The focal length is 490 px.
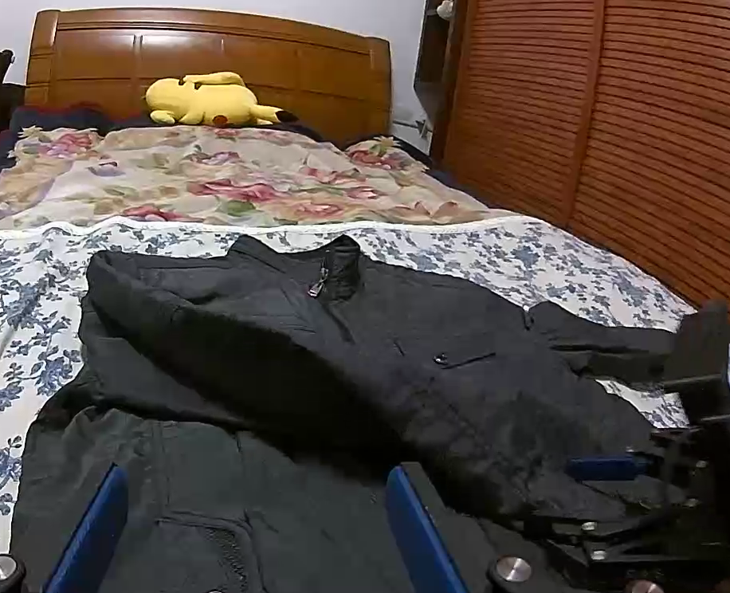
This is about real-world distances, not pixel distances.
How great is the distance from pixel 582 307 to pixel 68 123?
1488 millimetres

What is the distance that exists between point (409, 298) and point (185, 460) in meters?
0.349

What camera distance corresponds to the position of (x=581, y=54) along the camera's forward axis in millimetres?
1130

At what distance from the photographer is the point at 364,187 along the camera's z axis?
3.792ft

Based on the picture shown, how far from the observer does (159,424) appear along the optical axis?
10.88 inches

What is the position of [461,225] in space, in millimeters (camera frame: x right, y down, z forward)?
(186, -134, 915)

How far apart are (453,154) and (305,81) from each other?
2.078 feet

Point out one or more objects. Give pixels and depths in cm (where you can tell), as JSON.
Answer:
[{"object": "wooden headboard", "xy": [206, 46], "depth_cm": 159.2}, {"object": "flowered quilt", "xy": [206, 174]}, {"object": "large black jacket", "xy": [269, 389], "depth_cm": 28.5}, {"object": "yellow plush toy", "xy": [206, 100], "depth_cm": 147.6}, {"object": "slatted wardrobe", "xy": [668, 54]}]

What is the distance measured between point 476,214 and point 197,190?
0.562 m

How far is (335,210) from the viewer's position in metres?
0.925

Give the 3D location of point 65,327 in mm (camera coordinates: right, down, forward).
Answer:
(-256, 22, 368)

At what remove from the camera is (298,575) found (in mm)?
199

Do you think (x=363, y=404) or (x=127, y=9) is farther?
(x=127, y=9)

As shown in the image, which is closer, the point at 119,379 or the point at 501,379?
the point at 119,379

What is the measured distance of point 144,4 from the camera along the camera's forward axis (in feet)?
4.917

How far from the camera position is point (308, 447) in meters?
0.289

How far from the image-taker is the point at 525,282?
2.416ft
